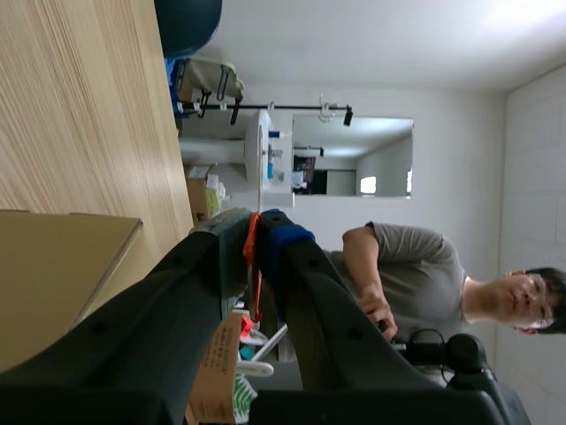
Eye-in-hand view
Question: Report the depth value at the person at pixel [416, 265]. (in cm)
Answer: 103 centimeters

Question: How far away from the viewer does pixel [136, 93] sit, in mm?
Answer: 390 millimeters

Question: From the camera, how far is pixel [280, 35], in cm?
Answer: 180 centimeters

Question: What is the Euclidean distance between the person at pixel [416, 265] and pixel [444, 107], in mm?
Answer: 1884 millimeters

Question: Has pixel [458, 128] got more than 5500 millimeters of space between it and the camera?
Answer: no

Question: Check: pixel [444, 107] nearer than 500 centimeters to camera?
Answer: yes

